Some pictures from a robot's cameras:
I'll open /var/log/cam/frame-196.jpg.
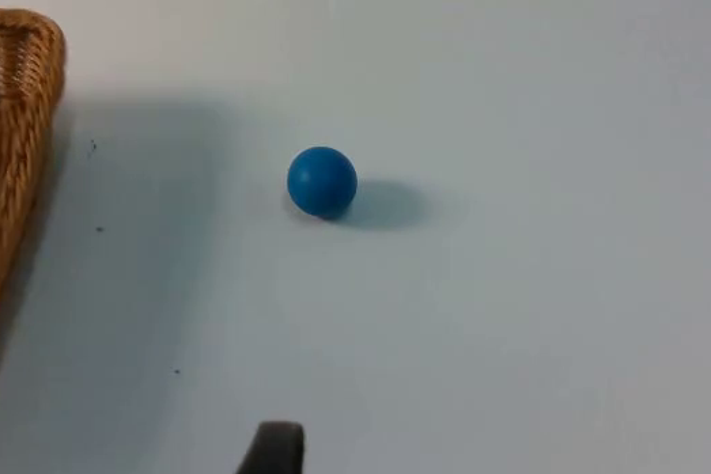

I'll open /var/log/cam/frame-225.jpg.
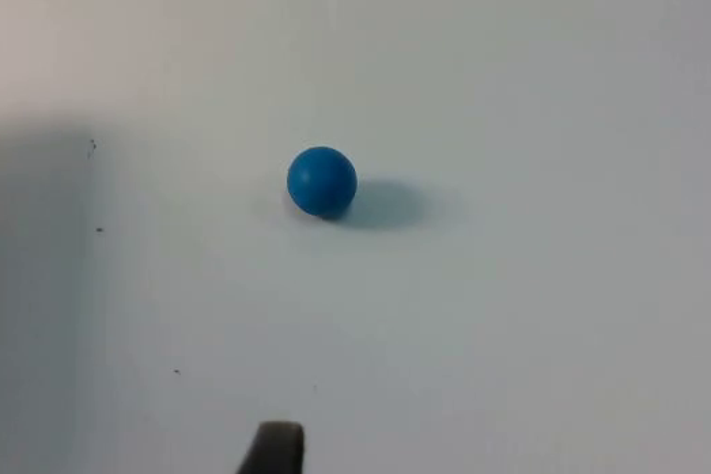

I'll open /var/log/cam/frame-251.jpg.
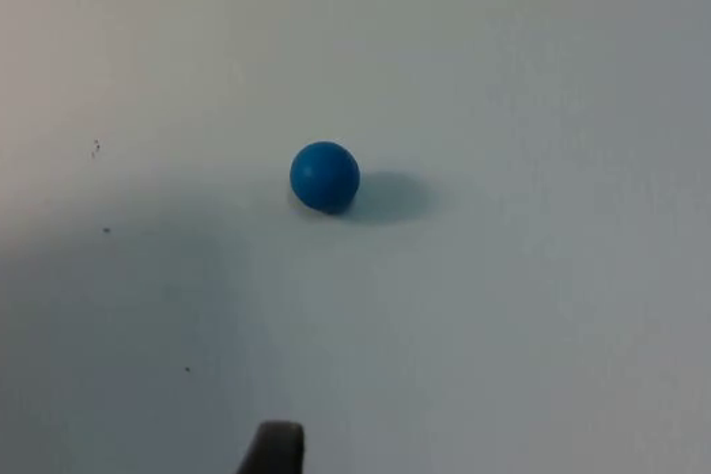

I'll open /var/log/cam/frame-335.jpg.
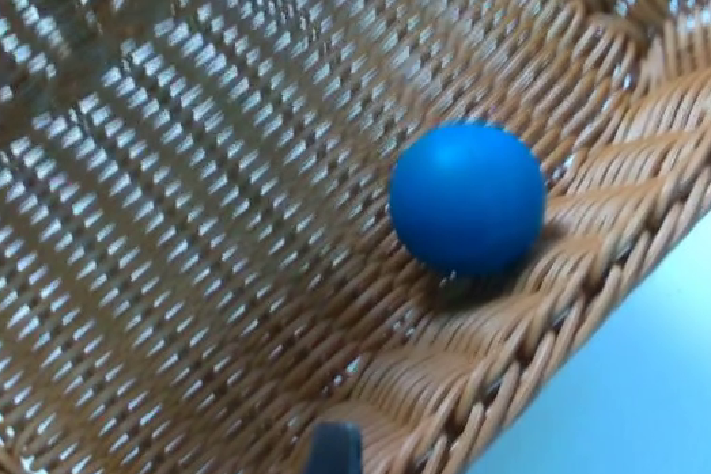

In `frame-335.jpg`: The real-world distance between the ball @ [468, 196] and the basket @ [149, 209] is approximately 0.103 m.
